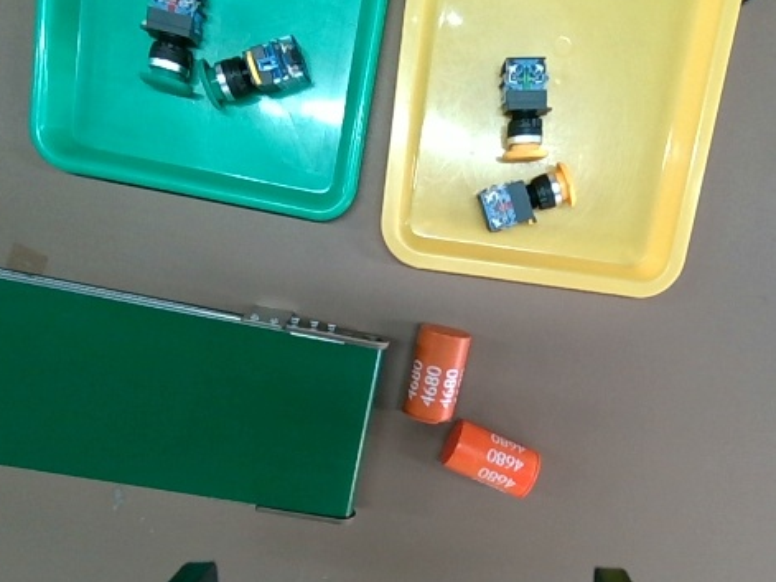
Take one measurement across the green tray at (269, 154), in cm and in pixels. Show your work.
Real size ~ 25.6 cm
Edges: (35, 71), (371, 87)
Size in pixels = sqrt((371 - 35)**2 + (87 - 71)**2) = 336 px
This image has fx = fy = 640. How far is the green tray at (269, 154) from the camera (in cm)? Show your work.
Depth = focal length * real size / size in pixels = 640 * 25.6 / 336 = 48.8 cm
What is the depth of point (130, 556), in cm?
59.8
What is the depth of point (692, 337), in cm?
59.8
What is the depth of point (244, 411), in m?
0.510
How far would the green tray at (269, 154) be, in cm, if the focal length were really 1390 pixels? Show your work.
Depth = focal length * real size / size in pixels = 1390 * 25.6 / 336 = 105.9 cm
